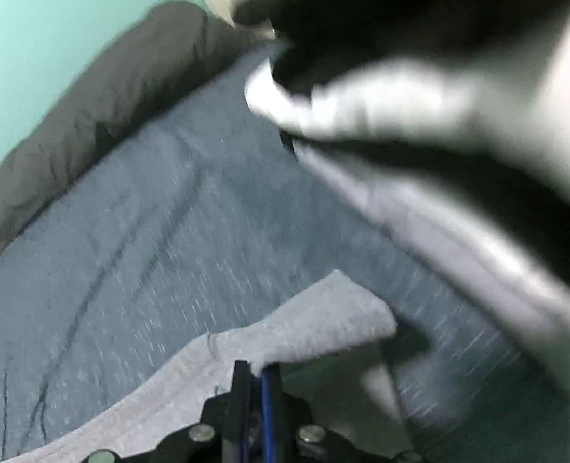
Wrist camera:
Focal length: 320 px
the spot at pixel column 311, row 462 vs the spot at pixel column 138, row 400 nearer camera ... the spot at pixel column 311, row 462
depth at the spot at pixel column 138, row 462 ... 0.058 m
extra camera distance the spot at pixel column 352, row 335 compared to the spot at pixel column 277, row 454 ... 0.078 m
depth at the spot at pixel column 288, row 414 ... 0.084 m
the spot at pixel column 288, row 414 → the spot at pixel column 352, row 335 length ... 0.067 m
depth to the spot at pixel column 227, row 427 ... 0.074 m
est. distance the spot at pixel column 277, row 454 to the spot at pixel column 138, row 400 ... 0.155 m
